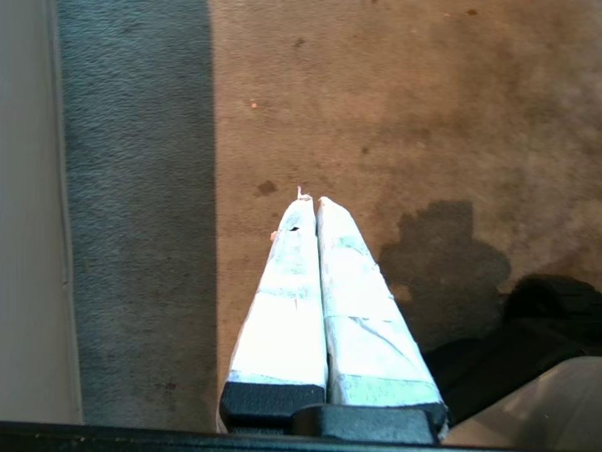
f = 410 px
> How far off is point column 513, row 154 from point column 207, row 269? I need it in centimetres. Return JSON.
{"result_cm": 44.5}
> For this image, determine the depth of point column 513, row 154. I need it in centimetres. Return JSON.
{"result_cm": 55.7}
> does point column 265, row 201 sit closer to the lens than point column 51, row 415 does
Return JSON.
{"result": false}
> Can you see whether point column 46, row 24 or point column 158, row 32 is farther from the camera? Return JSON.
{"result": "point column 158, row 32"}
> Kindly provide the distance between point column 158, row 32 and point column 46, row 24. I need it in centimetres. Return JSON.
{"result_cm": 17.7}
> Find the distance between point column 51, row 415 and point column 462, row 93. I need it in centimetres. Return JSON.
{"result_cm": 59.5}
